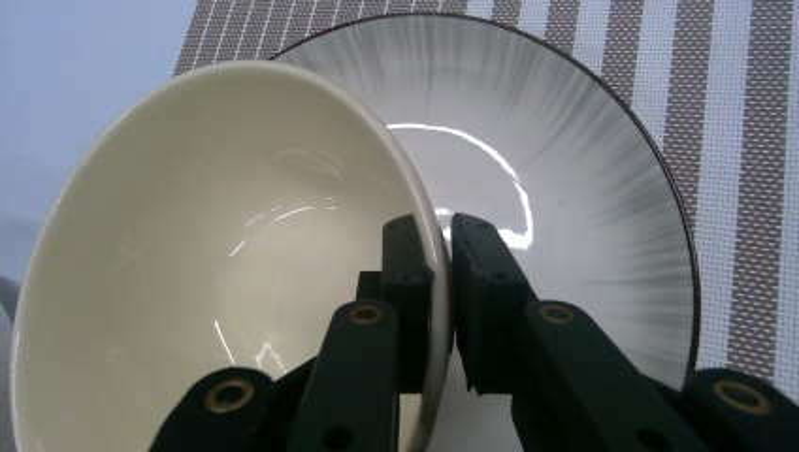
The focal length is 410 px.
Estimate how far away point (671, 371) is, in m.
0.10
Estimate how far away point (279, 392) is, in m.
0.06
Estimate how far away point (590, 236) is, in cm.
13.0
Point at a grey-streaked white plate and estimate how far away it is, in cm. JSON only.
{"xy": [528, 145], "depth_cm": 14.3}
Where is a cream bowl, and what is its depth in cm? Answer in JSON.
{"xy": [236, 191], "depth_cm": 13.5}
